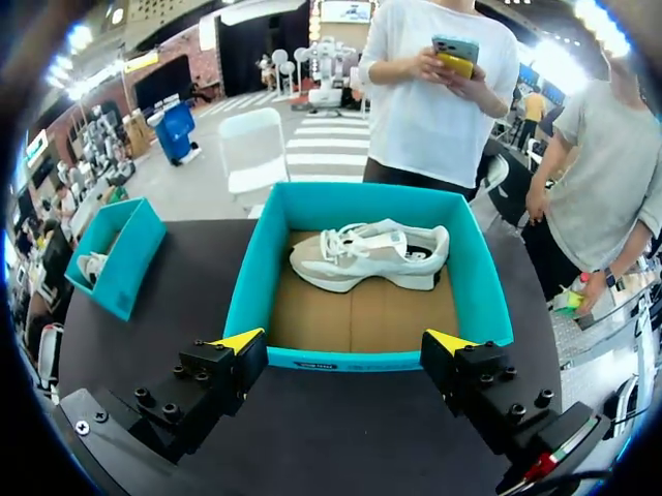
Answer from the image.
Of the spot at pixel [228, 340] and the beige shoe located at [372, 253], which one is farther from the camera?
The beige shoe located at [372, 253].

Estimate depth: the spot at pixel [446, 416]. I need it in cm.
About 26.5cm.

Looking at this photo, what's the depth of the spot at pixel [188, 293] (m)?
About 0.389m.

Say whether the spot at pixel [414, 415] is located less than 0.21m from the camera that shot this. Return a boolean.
False

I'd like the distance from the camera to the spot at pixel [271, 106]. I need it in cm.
About 360.0cm.

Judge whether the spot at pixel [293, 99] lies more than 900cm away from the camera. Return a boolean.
False

